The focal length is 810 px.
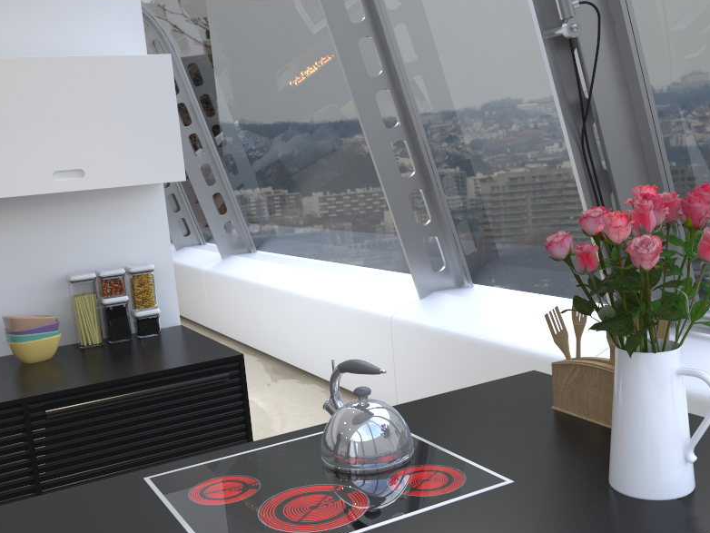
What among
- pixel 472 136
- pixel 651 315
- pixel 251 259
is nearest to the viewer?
pixel 651 315

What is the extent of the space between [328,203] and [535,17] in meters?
3.11

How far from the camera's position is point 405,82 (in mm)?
4499

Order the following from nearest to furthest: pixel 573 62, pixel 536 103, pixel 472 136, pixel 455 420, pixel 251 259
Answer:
1. pixel 455 420
2. pixel 573 62
3. pixel 536 103
4. pixel 472 136
5. pixel 251 259

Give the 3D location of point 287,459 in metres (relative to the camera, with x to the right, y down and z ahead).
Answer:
(-0.16, 0.46, 1.90)

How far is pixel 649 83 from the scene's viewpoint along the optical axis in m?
3.13

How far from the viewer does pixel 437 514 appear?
5.09 ft

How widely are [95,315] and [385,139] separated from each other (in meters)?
1.93

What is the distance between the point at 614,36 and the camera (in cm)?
313

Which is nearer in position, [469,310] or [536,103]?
[536,103]

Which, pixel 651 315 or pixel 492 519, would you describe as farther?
pixel 492 519

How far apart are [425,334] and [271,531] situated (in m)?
2.88

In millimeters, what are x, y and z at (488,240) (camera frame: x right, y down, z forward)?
(734, -145, 4469)

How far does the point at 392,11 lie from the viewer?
14.2 ft

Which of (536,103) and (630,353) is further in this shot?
(536,103)

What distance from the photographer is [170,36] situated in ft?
23.8

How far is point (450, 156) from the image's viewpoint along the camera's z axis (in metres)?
4.43

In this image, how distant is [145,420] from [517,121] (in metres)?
2.20

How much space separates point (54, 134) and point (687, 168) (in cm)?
245

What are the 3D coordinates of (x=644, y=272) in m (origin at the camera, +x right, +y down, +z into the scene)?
(0.49, 0.01, 1.38)

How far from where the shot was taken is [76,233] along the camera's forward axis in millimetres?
3508

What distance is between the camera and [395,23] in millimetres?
4349

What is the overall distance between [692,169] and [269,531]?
2.34 m
